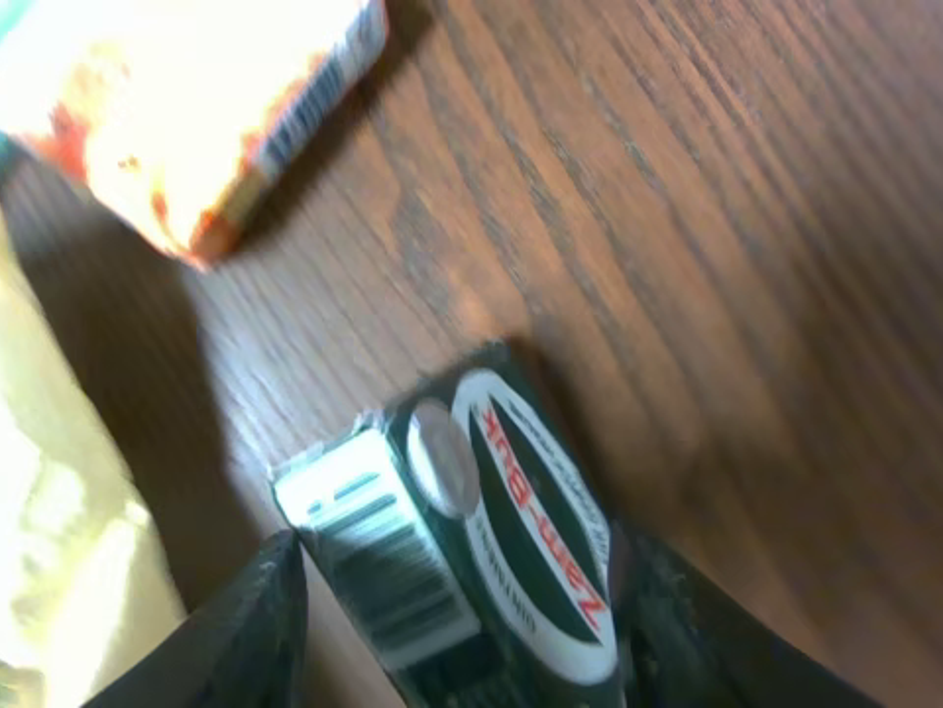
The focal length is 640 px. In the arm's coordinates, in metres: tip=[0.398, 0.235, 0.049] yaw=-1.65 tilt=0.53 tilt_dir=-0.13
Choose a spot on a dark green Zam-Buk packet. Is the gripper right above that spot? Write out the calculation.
Dark green Zam-Buk packet: at (441, 510)
Spot straight below the gripper: (441, 585)
Gap right in the image ≈ -0.001 m
Gap up in the image ≈ 0.012 m
Image right, in the arm's axes = (cos(yaw), sin(yaw)) = (cos(-1.65), sin(-1.65)) = (-0.079, -0.997)
Image up, in the arm's axes = (-sin(yaw), cos(yaw)) = (0.997, -0.079)
Move = gap right × image right + gap up × image up = -0.001 × (-0.079, -0.997) + 0.012 × (0.997, -0.079) = (0.012, 0.000) m
Target = tip + move = (0.398, 0.235) + (0.012, 0.000) = (0.410, 0.235) m
Length of the move = √(0.012² + 0.000²) = 0.012 m
Lined up (within 0.02 m)? 0.012 < 0.02, so yes
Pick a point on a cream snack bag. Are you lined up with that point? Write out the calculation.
Cream snack bag: at (166, 95)
Spot straight below the gripper: (441, 585)
Gap right in the image ≈ -0.054 m
Gap up in the image ≈ 0.087 m
Image right, in the arm's axes = (cos(yaw), sin(yaw)) = (cos(-1.65), sin(-1.65)) = (-0.079, -0.997)
Image up, in the arm's axes = (-sin(yaw), cos(yaw)) = (0.997, -0.079)
Move = gap right × image right + gap up × image up = -0.054 × (-0.079, -0.997) + 0.087 × (0.997, -0.079) = (0.091, 0.047) m
Target = tip + move = (0.398, 0.235) + (0.091, 0.047) = (0.489, 0.282) m
Length of the move = √(0.091² + 0.047²) = 0.102 m
Lined up (within 0.02 m)? 0.102 ≥ 0.02, so no
